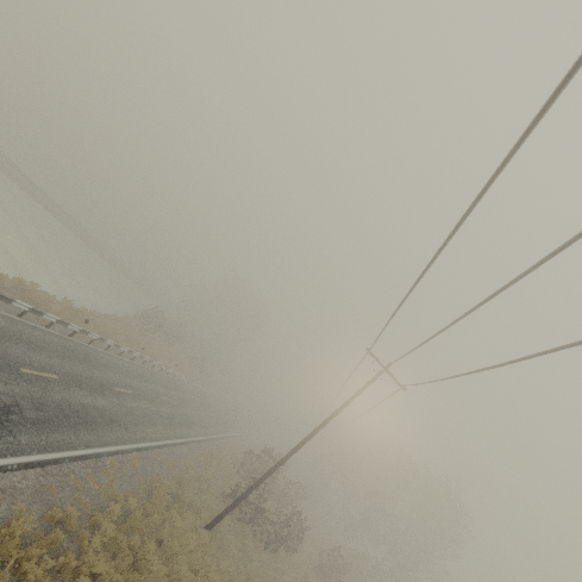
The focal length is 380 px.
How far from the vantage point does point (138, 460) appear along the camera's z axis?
57.5 ft

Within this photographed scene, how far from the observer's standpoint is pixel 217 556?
683 inches

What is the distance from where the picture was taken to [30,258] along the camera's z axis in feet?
93.3

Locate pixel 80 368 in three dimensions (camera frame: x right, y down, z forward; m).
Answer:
(-10.31, 3.82, 18.94)

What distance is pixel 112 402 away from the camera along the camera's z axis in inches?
758

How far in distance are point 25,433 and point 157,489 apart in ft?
20.5

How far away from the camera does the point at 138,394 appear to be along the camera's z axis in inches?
938

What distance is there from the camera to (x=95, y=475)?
13.8m

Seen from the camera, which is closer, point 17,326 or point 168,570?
point 168,570

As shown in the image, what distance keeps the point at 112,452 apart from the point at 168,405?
488 inches

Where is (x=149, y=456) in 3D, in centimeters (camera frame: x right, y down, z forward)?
(-699, 823, 1910)

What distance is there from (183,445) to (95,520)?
541 inches

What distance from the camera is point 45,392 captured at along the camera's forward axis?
47.4 feet

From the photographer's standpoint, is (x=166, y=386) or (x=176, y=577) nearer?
(x=176, y=577)

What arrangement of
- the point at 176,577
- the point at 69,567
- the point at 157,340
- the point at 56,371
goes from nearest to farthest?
the point at 69,567 < the point at 176,577 < the point at 56,371 < the point at 157,340

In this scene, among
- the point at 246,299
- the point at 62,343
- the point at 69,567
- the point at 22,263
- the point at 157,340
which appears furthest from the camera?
the point at 246,299

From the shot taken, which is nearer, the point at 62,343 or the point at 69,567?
the point at 69,567
